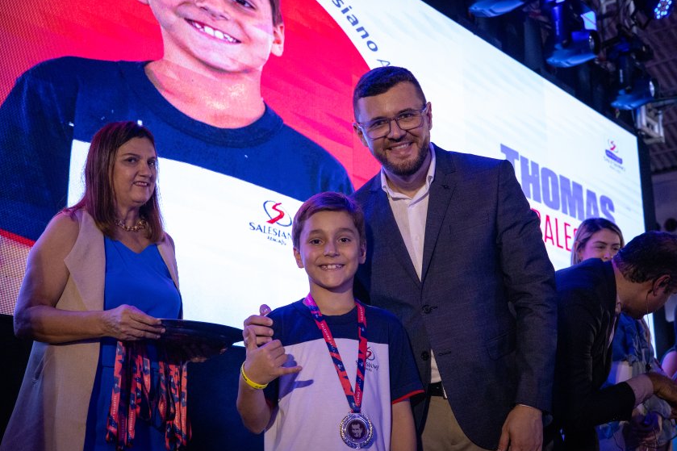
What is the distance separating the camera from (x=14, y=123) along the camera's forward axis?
102 inches

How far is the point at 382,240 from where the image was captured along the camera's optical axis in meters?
2.17

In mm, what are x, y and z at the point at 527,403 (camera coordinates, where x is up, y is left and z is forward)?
(-467, -494, 1851)

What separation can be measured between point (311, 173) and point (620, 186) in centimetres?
400

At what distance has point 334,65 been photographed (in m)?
4.00

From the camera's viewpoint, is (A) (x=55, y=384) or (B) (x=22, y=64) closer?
(A) (x=55, y=384)

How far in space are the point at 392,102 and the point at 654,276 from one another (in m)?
1.24

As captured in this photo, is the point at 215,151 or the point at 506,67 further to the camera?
the point at 506,67

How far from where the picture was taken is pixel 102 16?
2.93 m

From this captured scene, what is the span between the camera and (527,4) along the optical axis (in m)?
5.61

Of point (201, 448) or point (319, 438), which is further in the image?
point (201, 448)

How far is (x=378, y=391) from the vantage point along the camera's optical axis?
75.9 inches

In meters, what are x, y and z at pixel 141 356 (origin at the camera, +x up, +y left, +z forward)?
(-0.38, 0.57, 2.03)

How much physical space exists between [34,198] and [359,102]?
1272 mm

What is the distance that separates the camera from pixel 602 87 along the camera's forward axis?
6973mm

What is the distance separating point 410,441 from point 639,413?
160 centimetres

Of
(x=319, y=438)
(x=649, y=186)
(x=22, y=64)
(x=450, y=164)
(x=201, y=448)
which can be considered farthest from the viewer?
(x=649, y=186)

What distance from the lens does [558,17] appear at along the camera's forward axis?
582cm

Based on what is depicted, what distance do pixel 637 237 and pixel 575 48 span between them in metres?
3.59

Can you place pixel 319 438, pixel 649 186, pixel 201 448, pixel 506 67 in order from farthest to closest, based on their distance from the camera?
pixel 649 186, pixel 506 67, pixel 201 448, pixel 319 438

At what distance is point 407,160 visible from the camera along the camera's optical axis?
214cm

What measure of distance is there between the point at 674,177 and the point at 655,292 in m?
9.56

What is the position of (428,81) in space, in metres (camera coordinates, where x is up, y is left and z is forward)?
(0.94, -0.59, 4.60)
